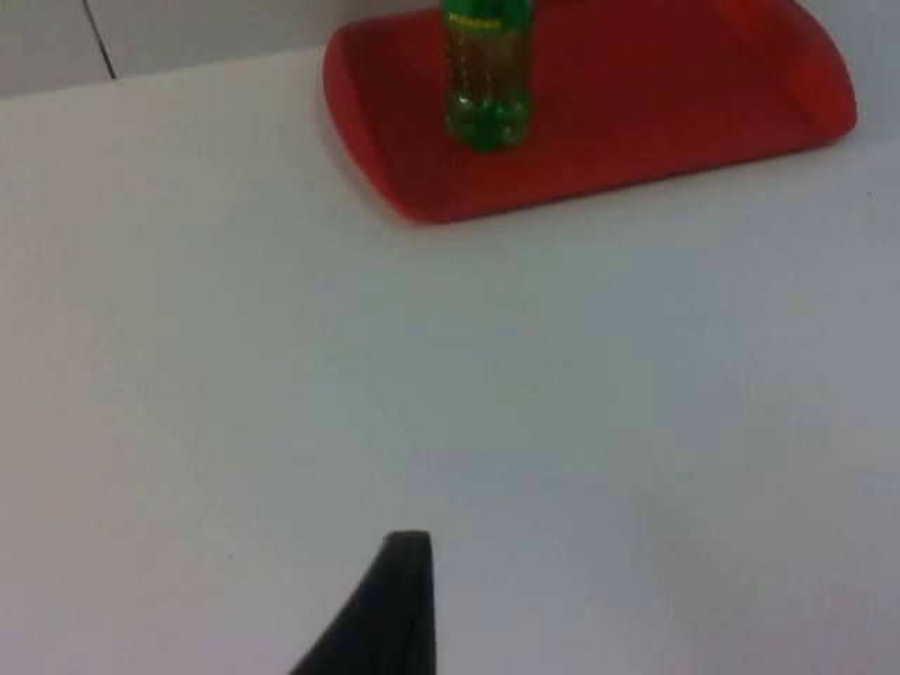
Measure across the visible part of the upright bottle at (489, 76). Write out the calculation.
Physical span ≈ 5.7 cm
Edges: (446, 76), (529, 76)
Span in pixels = 529 - 446 = 83 px
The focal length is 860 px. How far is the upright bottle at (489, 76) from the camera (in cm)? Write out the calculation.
Depth = focal length × physical span / span in pixels = 860 × 5.7 / 83 = 59.1 cm
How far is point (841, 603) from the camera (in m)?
0.41
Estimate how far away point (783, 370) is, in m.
0.50
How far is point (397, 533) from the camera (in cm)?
40.9
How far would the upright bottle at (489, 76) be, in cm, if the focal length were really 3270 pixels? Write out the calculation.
Depth = focal length × physical span / span in pixels = 3270 × 5.7 / 83 = 224.6 cm
